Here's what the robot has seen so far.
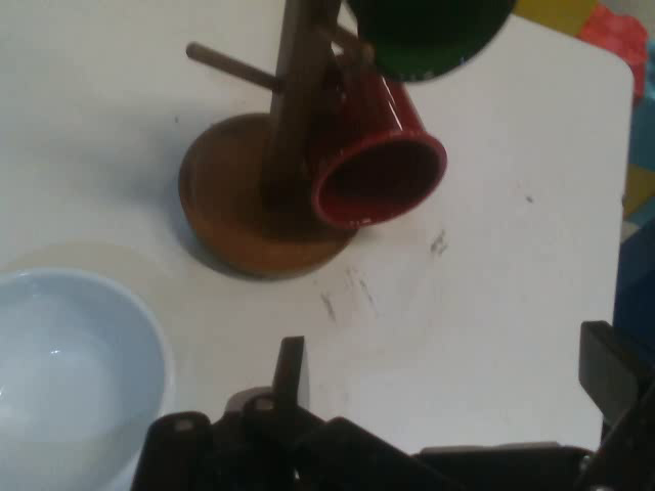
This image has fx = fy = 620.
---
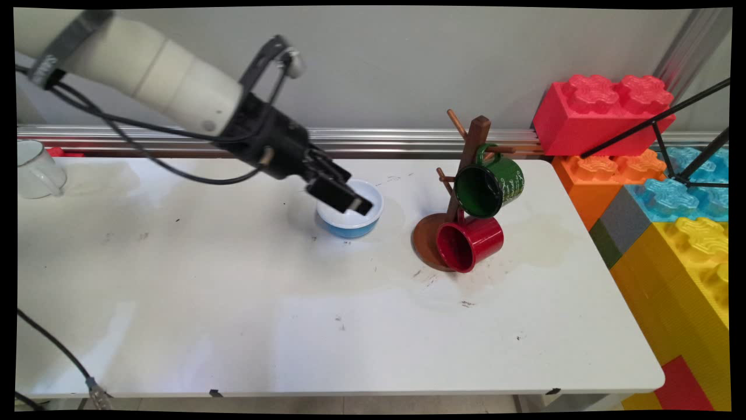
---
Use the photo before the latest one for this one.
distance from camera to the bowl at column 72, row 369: 39.6 cm
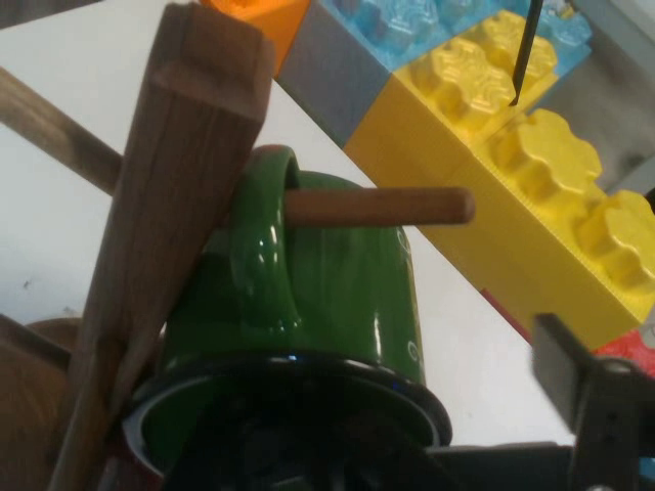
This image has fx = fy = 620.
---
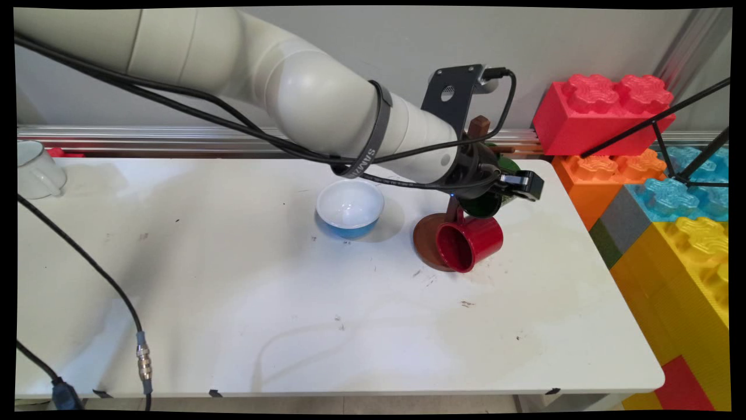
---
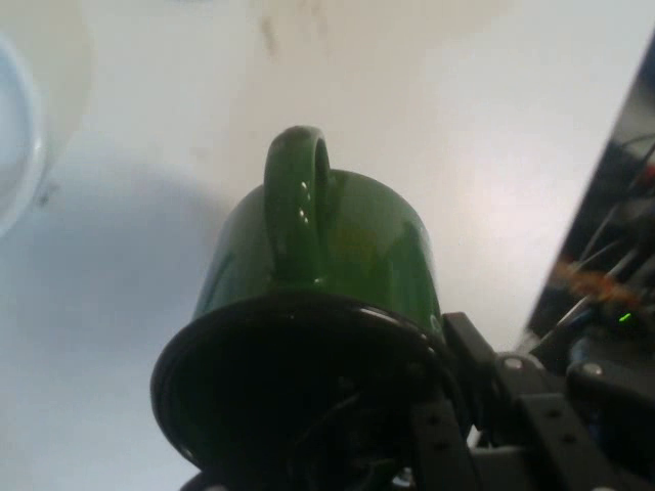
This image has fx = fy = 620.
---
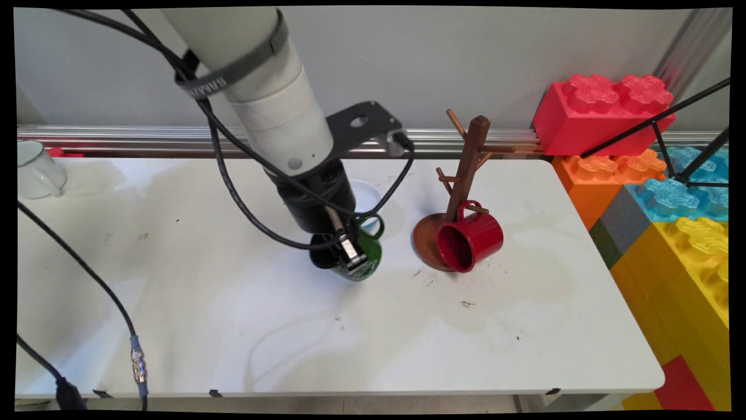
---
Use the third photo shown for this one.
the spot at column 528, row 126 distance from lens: 82.0 cm
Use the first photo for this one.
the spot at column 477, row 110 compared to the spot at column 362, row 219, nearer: the spot at column 362, row 219
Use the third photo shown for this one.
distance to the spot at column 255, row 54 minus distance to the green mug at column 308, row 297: -2.7 cm
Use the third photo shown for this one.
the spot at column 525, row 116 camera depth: 91.3 cm
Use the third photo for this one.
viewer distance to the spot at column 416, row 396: 15.7 cm
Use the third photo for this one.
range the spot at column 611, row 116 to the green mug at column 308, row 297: 214.6 cm
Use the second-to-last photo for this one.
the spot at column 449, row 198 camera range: 37.8 cm
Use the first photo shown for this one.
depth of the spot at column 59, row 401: 38.7 cm
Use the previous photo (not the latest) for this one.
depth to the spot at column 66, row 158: 35.5 cm
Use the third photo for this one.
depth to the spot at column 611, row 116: 204.1 cm
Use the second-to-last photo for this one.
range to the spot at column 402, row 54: 37.3 cm
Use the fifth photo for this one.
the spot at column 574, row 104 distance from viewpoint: 38.4 cm
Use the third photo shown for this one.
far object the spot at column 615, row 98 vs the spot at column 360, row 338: the spot at column 615, row 98
